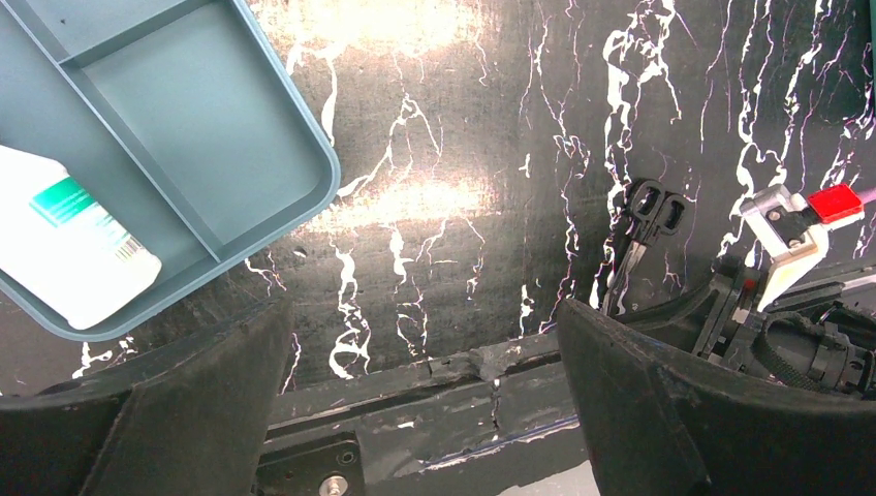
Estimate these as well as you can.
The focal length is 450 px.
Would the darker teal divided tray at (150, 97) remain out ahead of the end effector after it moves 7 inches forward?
no

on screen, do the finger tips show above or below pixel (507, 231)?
below

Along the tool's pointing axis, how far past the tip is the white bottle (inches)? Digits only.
1.3

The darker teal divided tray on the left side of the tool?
yes

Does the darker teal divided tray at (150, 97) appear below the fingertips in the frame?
no

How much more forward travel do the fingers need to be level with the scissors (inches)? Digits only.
6.1

